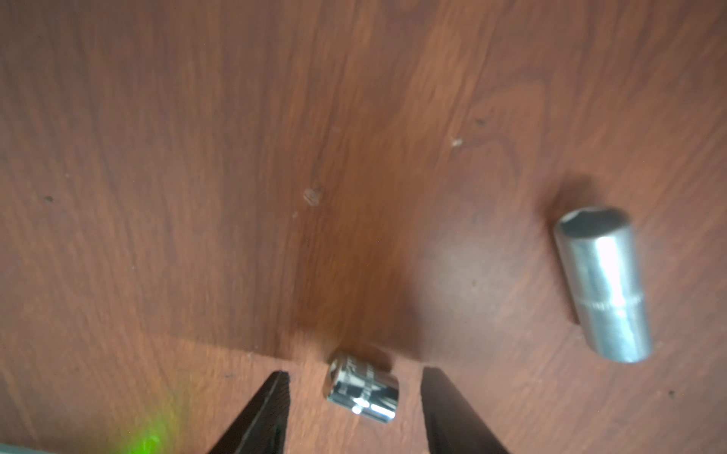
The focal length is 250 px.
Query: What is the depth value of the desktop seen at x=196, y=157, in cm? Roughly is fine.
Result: 8 cm.
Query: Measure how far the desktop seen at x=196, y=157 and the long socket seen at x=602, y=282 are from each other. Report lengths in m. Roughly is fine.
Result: 0.13 m.
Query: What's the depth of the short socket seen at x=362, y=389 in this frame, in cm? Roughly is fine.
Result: 10 cm.
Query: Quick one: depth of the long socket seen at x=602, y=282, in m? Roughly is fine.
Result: 0.07 m.
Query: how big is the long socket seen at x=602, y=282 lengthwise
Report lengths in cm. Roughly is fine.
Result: 5 cm.
